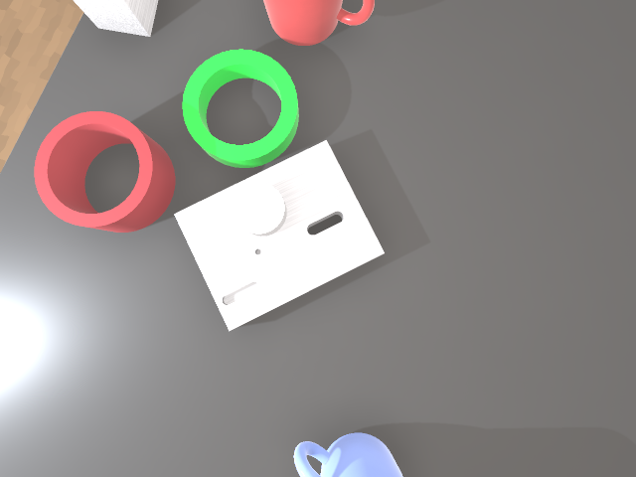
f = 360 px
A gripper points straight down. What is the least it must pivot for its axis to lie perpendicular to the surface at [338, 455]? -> 88°
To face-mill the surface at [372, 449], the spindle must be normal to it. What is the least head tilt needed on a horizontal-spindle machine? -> 3°
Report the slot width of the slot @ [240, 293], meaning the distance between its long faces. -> 0.8 centimetres
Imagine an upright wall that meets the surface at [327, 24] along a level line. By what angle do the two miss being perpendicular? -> 85°
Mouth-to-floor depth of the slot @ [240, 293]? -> 0.5 centimetres
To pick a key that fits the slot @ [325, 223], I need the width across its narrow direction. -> 1.1 centimetres
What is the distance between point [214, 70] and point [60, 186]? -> 16.8 centimetres
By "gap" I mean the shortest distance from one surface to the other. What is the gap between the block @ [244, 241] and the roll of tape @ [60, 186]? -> 1.7 centimetres
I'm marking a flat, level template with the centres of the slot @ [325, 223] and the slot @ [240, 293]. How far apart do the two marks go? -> 9.7 centimetres
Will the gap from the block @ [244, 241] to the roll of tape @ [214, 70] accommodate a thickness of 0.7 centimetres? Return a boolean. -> true
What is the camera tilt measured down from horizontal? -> 85°
